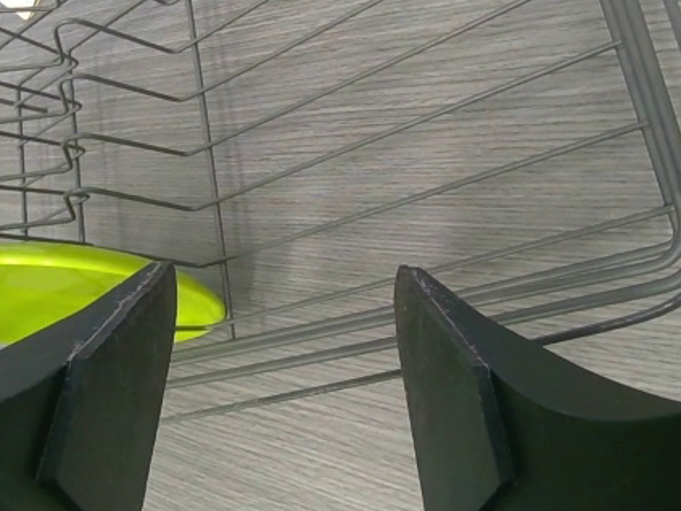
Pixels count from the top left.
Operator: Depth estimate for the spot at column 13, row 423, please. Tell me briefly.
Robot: I'd say 6.5 cm.
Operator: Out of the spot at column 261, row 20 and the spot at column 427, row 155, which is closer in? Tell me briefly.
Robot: The spot at column 427, row 155.
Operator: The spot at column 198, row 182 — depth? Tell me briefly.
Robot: The camera is 34.8 cm from the spot at column 198, row 182.
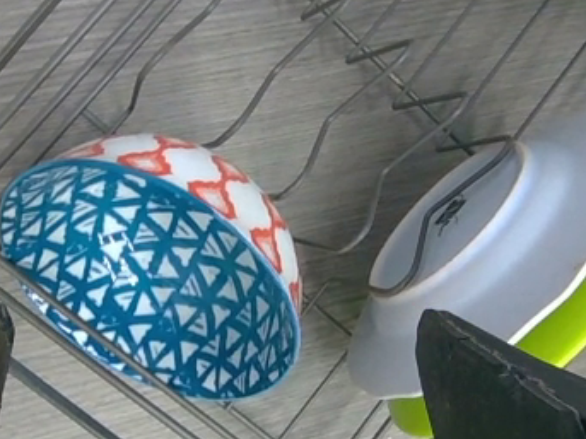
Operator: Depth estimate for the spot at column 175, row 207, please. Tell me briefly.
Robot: I'd say 27.1 cm.
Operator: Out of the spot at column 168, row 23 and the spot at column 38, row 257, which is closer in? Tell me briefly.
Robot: The spot at column 38, row 257.
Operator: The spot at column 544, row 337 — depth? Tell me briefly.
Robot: The camera is 21.1 cm from the spot at column 544, row 337.
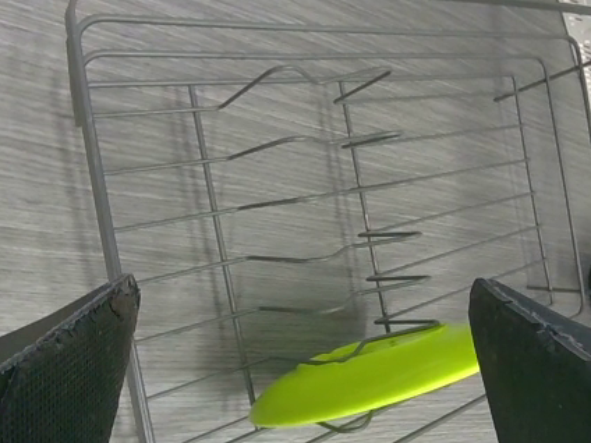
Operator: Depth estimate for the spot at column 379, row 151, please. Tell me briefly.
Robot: I'd say 41.2 cm.
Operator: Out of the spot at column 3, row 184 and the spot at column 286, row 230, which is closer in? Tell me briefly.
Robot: The spot at column 3, row 184.
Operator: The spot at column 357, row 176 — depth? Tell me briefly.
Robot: The camera is 39.8 cm from the spot at column 357, row 176.
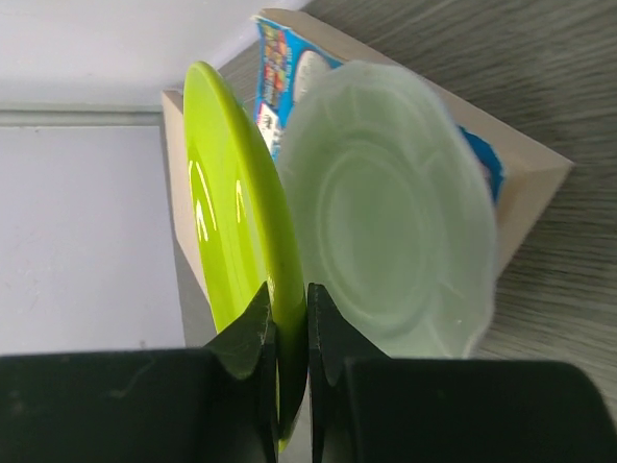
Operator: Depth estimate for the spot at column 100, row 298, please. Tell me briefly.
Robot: I'd say 66.9 cm.
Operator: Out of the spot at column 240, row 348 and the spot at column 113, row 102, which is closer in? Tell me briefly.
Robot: The spot at column 240, row 348.
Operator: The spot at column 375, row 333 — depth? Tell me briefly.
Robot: The camera is 19.0 cm from the spot at column 375, row 333.
